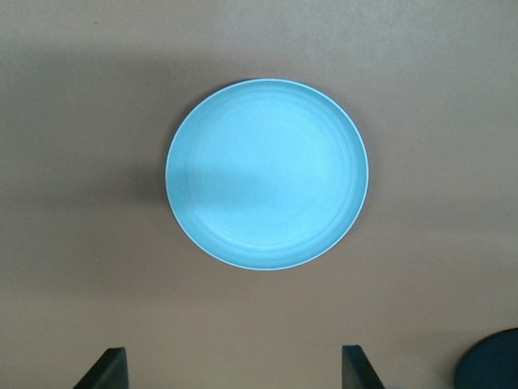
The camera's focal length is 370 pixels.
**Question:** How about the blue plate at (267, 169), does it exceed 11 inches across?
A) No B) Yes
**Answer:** A) No

